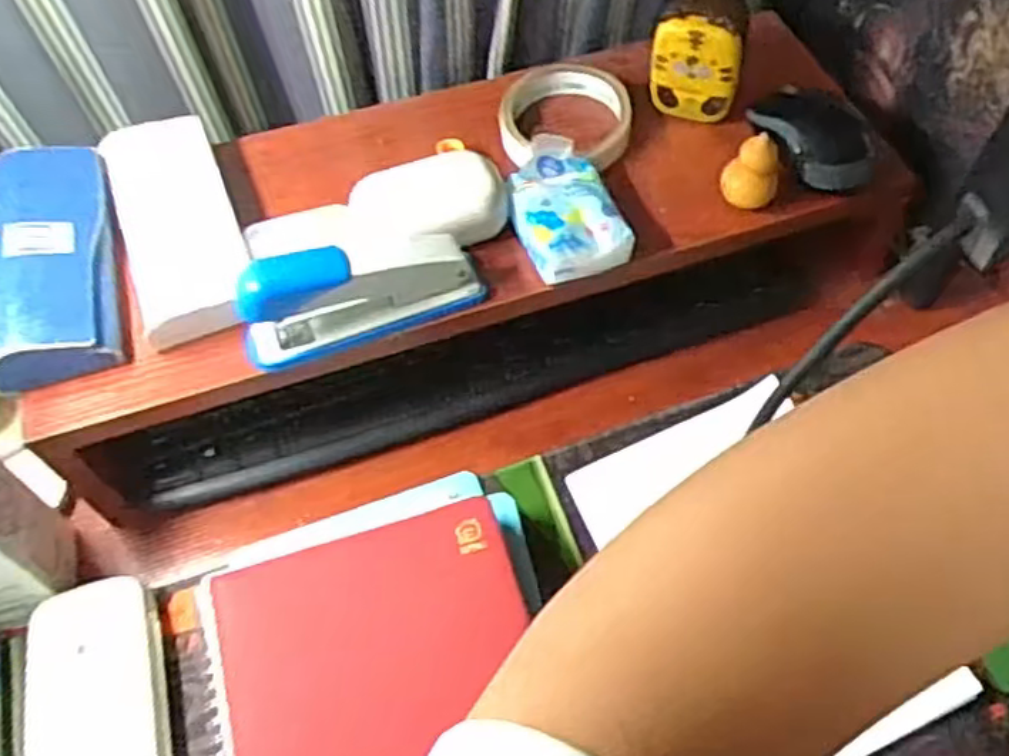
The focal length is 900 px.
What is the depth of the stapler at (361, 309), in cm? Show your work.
Edge pixels: (240, 322), (474, 266)
Actual size ≈ 13.0 cm
Size in pixels = √((474 − 240)² + (322 − 266)²) = 241 px
Distance from the camera = focal length × actual size / size in pixels = 900 × 13.0 / 241 = 48.5 cm
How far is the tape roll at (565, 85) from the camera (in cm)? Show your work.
Edge pixels: (498, 116), (632, 116)
Actual size ≈ 8.6 cm
Size in pixels = 632 − 498 = 134 px
Distance from the camera = focal length × actual size / size in pixels = 900 × 8.6 / 134 = 57.8 cm
